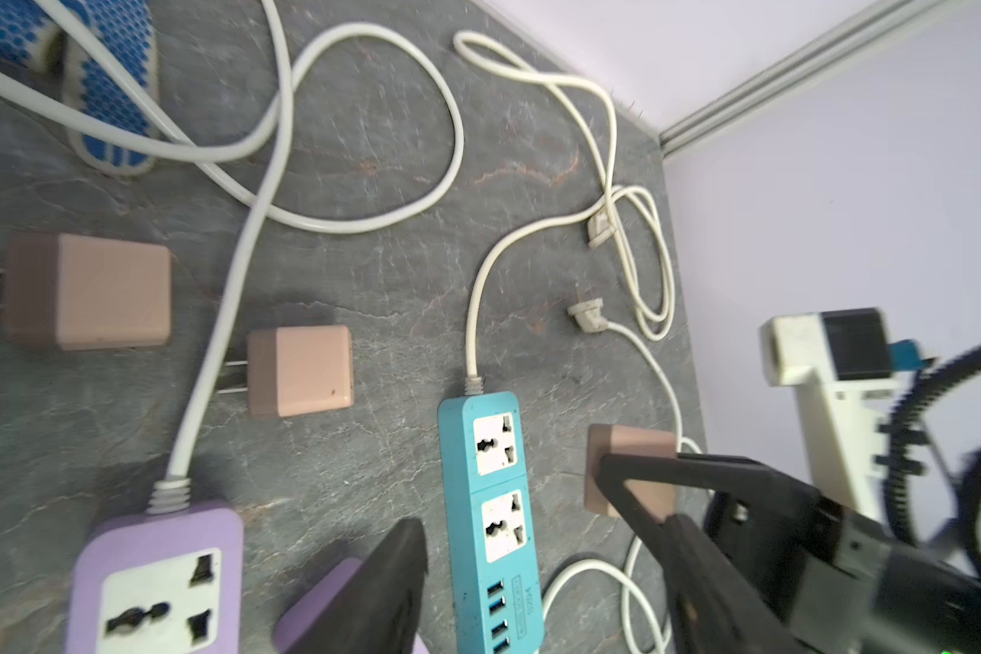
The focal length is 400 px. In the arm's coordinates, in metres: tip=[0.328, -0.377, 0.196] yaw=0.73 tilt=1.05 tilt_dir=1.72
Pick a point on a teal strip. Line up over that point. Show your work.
Teal strip: at (490, 518)
Where the gripper would land: (302, 502)
Error right in the picture ≈ 0.103 m
Error up in the picture ≈ -0.013 m
Picture right, in the arm's axes = (cos(yaw), sin(yaw)) = (cos(0.73), sin(0.73)) = (0.745, 0.667)
Picture up, in the arm's axes = (-sin(yaw), cos(yaw)) = (-0.667, 0.745)
Move = error right * picture right + error up * picture up = 0.103 * (0.745, 0.667) + (-0.013) * (-0.667, 0.745) = (0.085, 0.059) m
Target = tip + move = (0.328, -0.377) + (0.085, 0.059) = (0.413, -0.318) m
Length of the move = sqrt(0.085^2 + 0.059^2) = 0.103 m
Lined up already (within 0.02 m)? 0.103 >= 0.02, so no
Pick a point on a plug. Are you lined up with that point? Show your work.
Plug: at (649, 441)
Where the gripper would land: (302, 502)
Error right in the picture ≈ 0.112 m
Error up in the picture ≈ 0.027 m
Picture right, in the arm's axes = (cos(yaw), sin(yaw)) = (cos(0.73), sin(0.73)) = (0.745, 0.667)
Picture up, in the arm's axes = (-sin(yaw), cos(yaw)) = (-0.667, 0.745)
Move = error right * picture right + error up * picture up = 0.112 * (0.745, 0.667) + 0.027 * (-0.667, 0.745) = (0.065, 0.095) m
Target = tip + move = (0.328, -0.377) + (0.065, 0.095) = (0.393, -0.282) m
Length of the move = sqrt(0.065^2 + 0.095^2) = 0.115 m
Lined up (within 0.02 m)? 0.115 >= 0.02, so no
